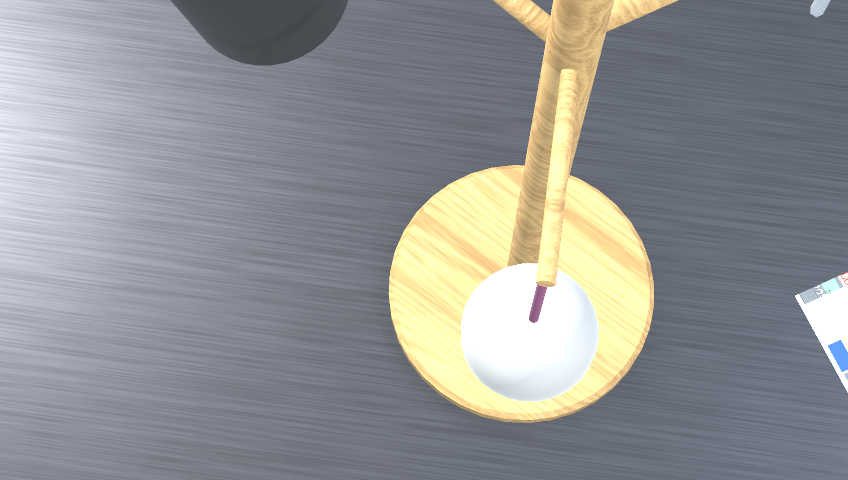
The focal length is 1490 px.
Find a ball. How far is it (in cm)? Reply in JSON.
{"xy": [525, 344], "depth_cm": 58.3}
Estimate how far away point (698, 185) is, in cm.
86.8
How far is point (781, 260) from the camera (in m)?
0.854
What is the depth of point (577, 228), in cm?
84.5
